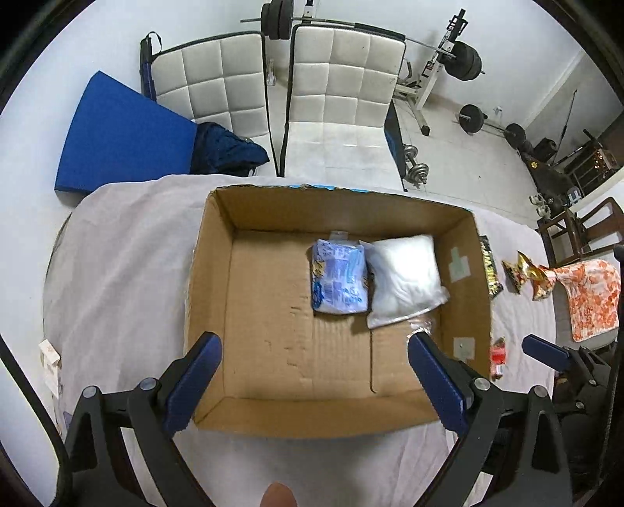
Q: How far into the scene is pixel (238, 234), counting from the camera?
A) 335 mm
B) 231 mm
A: A
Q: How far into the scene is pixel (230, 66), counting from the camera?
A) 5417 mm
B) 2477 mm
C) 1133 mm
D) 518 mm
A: D
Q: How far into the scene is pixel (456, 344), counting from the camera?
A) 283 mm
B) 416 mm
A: A
